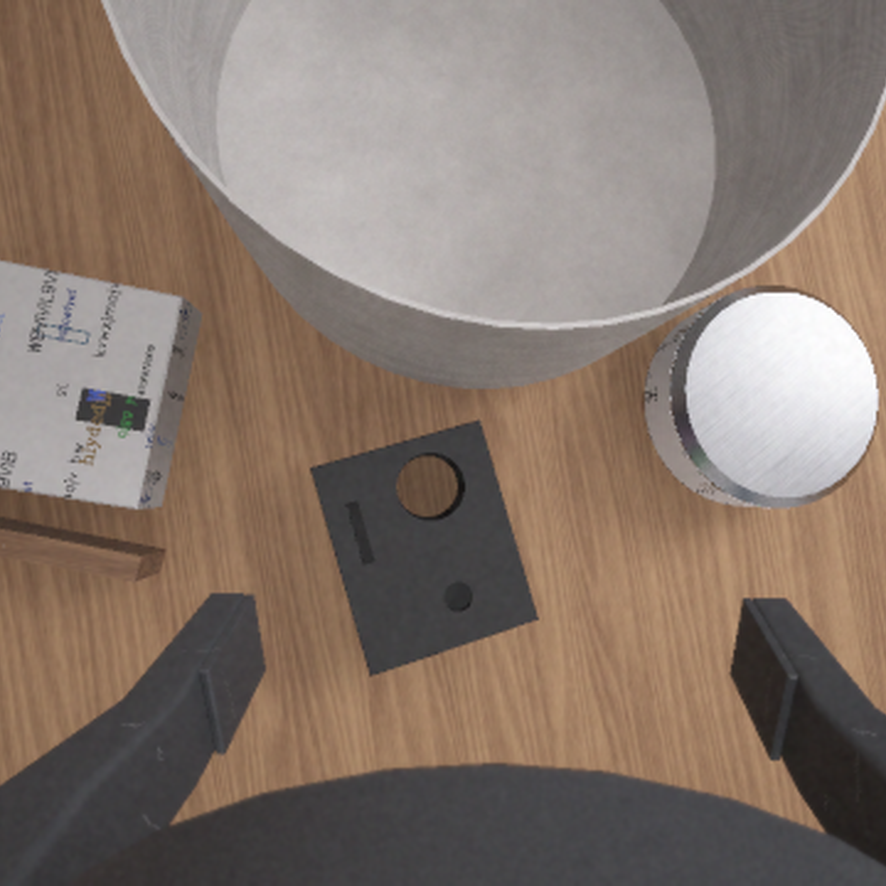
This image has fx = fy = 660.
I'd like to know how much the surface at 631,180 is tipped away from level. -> ~0°
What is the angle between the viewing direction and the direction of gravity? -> ~5°
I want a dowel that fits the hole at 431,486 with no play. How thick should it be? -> ~2.4 centimetres
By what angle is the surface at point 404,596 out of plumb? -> ~90°
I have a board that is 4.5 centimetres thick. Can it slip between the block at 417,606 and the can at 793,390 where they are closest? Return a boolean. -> true
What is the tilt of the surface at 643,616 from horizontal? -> ~0°
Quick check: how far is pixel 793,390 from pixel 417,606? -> ~15.9 centimetres
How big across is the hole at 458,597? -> ~1.0 centimetres
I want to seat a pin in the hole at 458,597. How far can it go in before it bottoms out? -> ~0.5 centimetres
